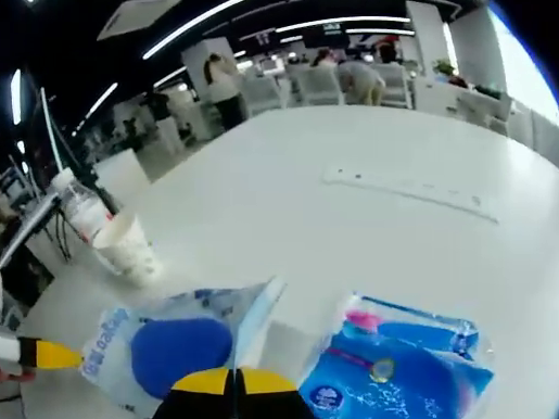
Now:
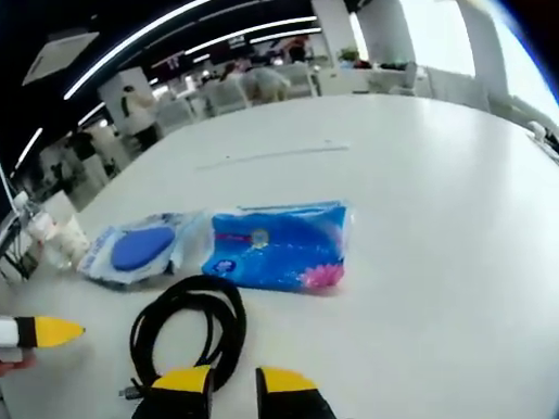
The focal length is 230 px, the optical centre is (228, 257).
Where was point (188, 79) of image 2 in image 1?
[274, 58]
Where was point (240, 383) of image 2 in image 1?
out of view
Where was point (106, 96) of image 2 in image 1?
[189, 60]
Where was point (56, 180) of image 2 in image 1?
[127, 135]
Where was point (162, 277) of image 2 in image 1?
hidden
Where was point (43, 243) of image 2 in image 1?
[91, 242]
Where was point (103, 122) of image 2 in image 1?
[183, 85]
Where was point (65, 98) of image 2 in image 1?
[144, 57]
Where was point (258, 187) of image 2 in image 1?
[413, 255]
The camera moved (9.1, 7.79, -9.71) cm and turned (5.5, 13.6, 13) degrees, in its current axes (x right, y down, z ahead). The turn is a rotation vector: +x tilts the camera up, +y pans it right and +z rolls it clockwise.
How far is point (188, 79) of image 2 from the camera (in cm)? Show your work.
Same point in image 1: (274, 58)
Lens distortion: too large to triangulate
Estimated depth ≈ 255.2 cm
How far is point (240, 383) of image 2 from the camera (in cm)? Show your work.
Same point in image 1: out of view, so can't triangulate
Estimated depth ≈ 14.0 cm
